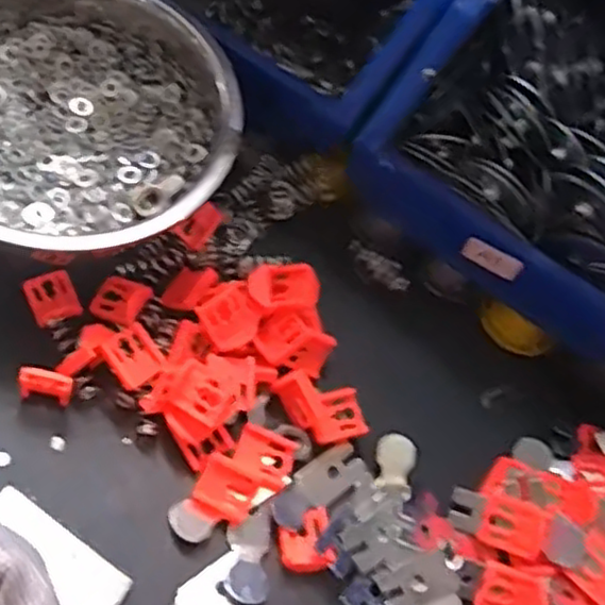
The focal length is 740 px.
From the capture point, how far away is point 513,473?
43.5 centimetres

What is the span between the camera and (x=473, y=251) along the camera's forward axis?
0.445m

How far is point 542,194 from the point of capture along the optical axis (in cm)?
41.3

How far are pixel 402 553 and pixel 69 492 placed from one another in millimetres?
169

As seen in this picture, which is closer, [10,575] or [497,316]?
[10,575]

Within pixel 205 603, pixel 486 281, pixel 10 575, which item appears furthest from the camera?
pixel 486 281

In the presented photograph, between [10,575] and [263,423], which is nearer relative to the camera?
[10,575]

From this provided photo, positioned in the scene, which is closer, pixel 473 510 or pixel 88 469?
pixel 88 469

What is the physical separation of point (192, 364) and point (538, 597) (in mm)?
207

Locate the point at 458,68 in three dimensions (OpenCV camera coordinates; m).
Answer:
(0.086, -0.132, 0.423)

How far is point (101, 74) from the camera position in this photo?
0.421 metres

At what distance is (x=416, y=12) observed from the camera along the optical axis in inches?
15.35

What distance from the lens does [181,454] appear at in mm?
388

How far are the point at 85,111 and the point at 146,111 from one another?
0.035m

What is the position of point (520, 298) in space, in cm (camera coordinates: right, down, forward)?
(12.5, -0.4, 46.2)

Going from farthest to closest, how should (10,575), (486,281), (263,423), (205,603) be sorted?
1. (486,281)
2. (263,423)
3. (205,603)
4. (10,575)

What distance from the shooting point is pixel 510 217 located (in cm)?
41.9

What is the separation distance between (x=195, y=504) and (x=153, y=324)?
0.315 ft

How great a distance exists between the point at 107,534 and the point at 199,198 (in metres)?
0.173

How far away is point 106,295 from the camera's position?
406 mm

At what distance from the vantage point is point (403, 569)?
0.394 m

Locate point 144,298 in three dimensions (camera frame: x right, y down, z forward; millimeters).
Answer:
(-88, -2, 401)

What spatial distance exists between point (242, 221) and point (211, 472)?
15.1 cm
